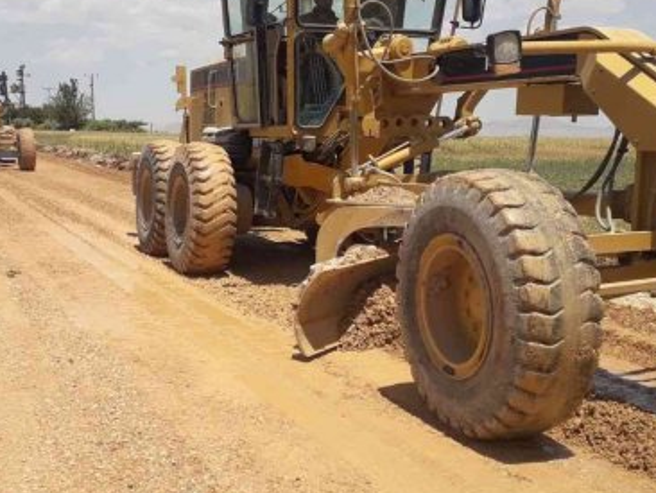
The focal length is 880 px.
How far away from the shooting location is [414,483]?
3.80m

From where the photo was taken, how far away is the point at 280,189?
8335 millimetres

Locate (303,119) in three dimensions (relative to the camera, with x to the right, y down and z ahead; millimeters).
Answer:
(-212, -1105, 7599)

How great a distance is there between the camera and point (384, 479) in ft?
12.6

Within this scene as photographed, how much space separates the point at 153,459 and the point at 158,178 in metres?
5.36

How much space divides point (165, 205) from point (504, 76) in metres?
4.70

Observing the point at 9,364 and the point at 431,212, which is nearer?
the point at 431,212

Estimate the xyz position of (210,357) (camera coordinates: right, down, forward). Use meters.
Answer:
(-0.76, 0.71, 5.65)

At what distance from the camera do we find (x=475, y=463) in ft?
13.1

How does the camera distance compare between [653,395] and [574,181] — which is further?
[574,181]

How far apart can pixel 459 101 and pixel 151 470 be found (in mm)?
4439

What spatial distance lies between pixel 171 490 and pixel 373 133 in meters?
3.68

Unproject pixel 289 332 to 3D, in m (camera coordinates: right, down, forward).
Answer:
(-0.28, 0.62, 6.32)

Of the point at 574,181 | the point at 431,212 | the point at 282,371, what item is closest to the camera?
the point at 431,212

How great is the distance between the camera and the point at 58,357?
18.3 feet

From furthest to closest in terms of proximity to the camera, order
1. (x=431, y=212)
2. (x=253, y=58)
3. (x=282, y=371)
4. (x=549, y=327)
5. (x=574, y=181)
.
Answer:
(x=574, y=181)
(x=253, y=58)
(x=282, y=371)
(x=431, y=212)
(x=549, y=327)

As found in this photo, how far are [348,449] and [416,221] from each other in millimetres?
1183

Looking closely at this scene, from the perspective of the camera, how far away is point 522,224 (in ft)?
12.5

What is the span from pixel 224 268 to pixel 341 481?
4.73 meters

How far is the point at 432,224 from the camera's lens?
4.37 m

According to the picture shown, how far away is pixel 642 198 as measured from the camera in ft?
14.9

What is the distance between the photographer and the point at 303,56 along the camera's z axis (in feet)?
24.7

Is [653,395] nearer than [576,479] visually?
No
